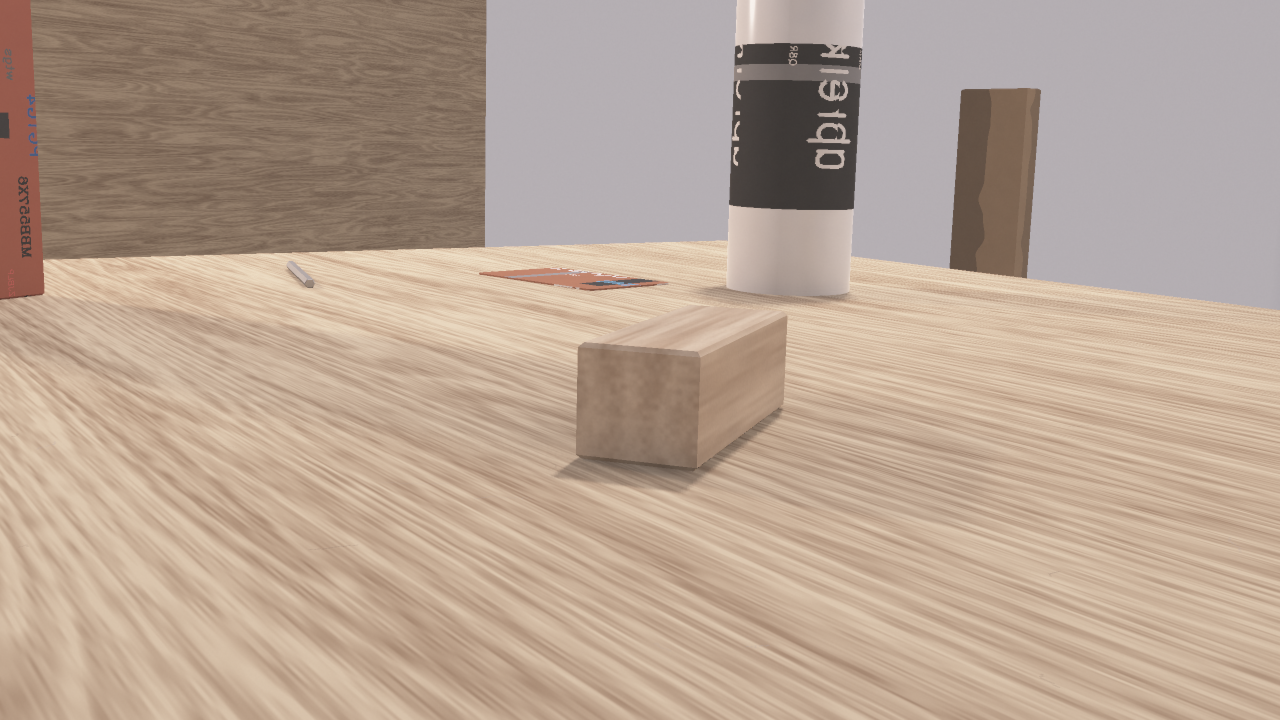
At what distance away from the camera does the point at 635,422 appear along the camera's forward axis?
0.286m

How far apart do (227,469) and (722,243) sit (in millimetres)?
663

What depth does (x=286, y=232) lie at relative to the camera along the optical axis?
183.32 inches

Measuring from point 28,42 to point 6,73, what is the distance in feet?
0.056

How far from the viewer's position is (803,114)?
601mm

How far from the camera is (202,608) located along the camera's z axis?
0.196 metres

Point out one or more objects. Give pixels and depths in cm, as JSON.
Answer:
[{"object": "block", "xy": [679, 385], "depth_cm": 28.1}]

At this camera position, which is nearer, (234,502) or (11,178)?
(234,502)

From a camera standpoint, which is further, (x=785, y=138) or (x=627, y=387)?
(x=785, y=138)

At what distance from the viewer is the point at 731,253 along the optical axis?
0.633 meters

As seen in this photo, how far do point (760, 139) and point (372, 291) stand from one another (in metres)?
0.191

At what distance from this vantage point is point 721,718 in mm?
163

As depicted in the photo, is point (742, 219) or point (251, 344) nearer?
point (251, 344)

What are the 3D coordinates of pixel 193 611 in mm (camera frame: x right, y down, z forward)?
(-66, 37, 195)

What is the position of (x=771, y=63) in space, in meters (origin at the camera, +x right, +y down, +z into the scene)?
(0.060, -0.136, 0.601)

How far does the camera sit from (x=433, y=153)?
5.415m

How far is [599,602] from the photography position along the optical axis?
20.3cm
